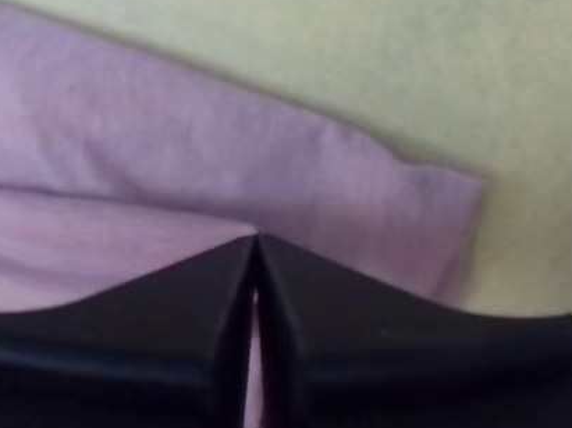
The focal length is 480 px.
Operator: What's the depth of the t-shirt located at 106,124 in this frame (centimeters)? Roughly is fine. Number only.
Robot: 14
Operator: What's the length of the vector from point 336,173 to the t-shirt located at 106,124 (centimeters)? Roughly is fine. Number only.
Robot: 7
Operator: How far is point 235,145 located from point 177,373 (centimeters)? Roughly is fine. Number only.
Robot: 9
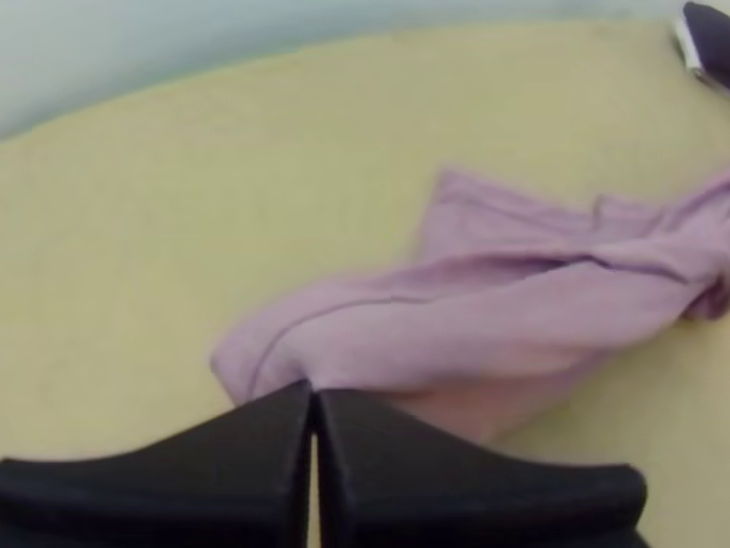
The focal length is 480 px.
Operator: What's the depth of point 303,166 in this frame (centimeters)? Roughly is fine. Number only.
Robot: 38
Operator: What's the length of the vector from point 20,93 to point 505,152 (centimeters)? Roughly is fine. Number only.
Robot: 51
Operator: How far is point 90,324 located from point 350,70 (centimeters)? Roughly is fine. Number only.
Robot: 35
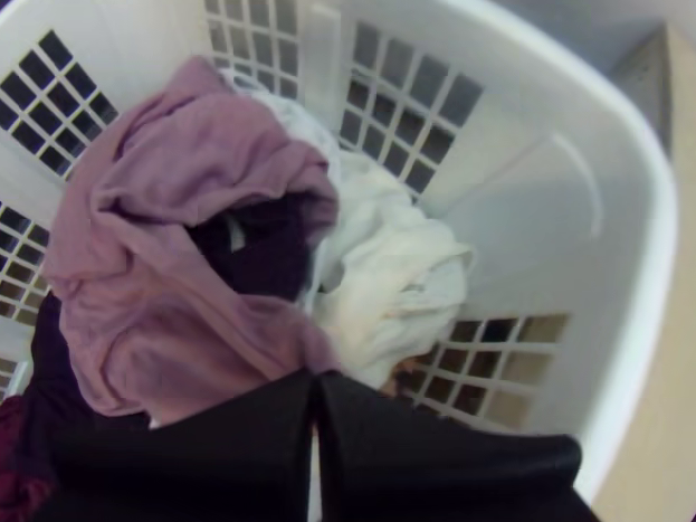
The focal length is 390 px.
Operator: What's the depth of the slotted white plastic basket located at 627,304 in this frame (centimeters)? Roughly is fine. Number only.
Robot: 12
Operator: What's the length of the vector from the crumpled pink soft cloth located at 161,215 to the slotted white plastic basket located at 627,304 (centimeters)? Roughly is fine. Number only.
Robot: 21
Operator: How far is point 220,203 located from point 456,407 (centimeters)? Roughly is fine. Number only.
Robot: 17
